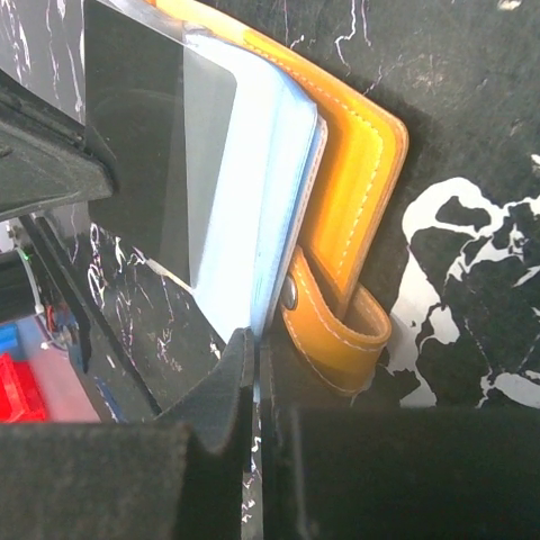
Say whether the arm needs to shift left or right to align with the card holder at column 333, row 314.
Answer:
Right
